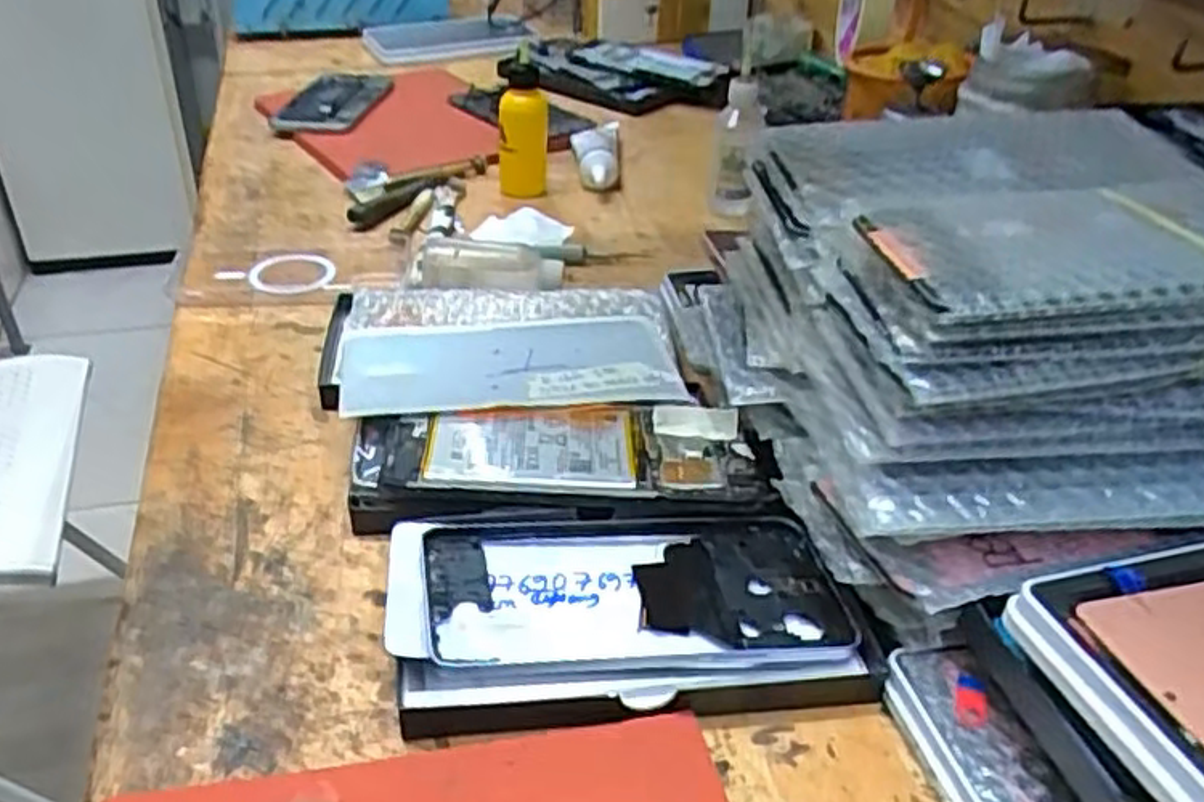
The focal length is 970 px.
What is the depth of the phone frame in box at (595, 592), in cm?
38.2
